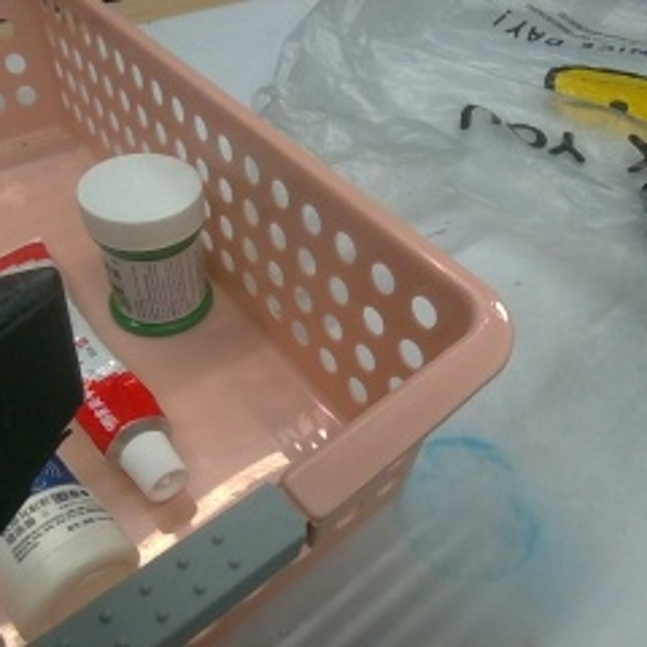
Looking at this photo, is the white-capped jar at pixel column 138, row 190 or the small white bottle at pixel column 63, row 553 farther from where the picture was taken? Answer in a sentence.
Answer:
Out of the white-capped jar at pixel column 138, row 190 and the small white bottle at pixel column 63, row 553, the one further from the camera is the white-capped jar.
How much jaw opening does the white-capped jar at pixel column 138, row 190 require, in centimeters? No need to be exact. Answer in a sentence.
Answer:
The true width of the white-capped jar at pixel column 138, row 190 is 3 cm.
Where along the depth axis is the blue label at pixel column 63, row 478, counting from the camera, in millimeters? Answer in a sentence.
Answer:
From where the picture was taken, the blue label at pixel column 63, row 478 is about 151 mm away.
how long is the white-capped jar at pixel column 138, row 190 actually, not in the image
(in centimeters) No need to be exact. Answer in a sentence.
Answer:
Physically, the white-capped jar at pixel column 138, row 190 is about 6 cm in length.
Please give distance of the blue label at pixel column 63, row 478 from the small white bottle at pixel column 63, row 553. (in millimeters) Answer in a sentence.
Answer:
The estimated distance from the small white bottle at pixel column 63, row 553 to the blue label at pixel column 63, row 478 is 22 mm.
